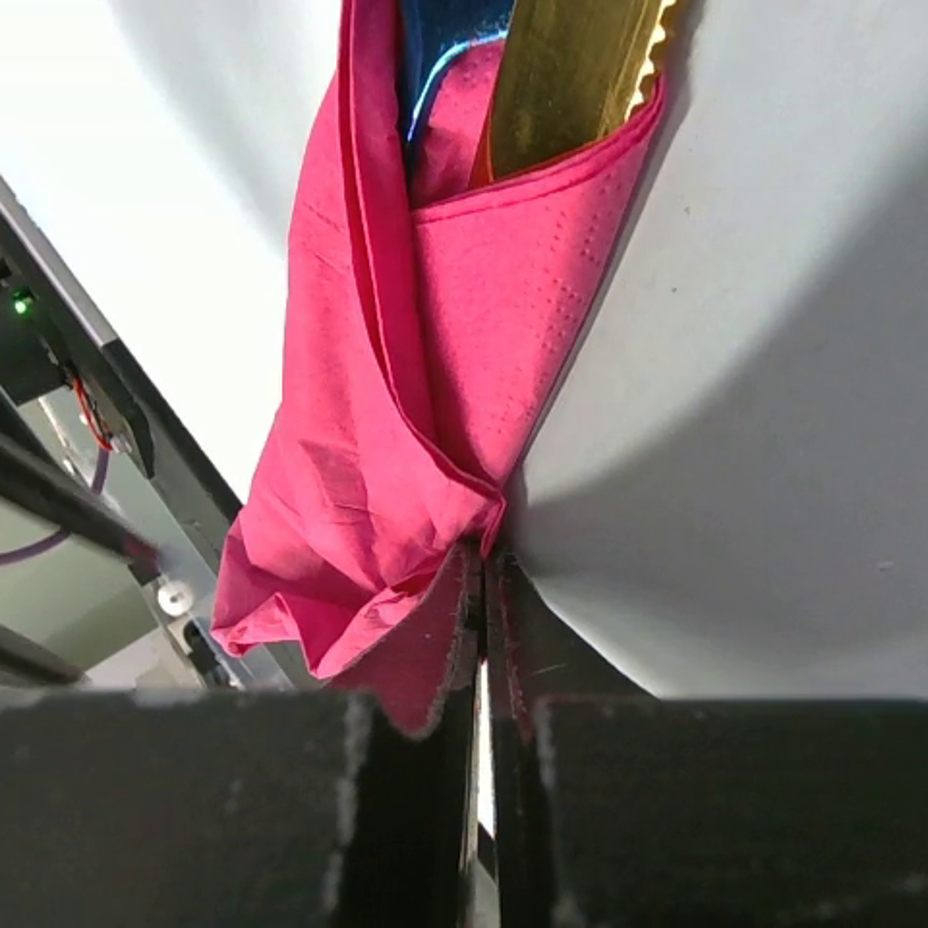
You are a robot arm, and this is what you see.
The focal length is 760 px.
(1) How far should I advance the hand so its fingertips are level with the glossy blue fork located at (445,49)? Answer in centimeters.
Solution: 1.2
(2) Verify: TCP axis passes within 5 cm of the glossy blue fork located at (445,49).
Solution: no
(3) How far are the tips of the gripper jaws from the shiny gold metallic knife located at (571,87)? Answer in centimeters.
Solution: 9.2
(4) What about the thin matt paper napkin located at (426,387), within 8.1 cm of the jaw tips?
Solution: yes
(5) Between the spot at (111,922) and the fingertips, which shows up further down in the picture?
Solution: the spot at (111,922)
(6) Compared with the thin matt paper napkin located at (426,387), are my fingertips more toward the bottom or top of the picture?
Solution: bottom
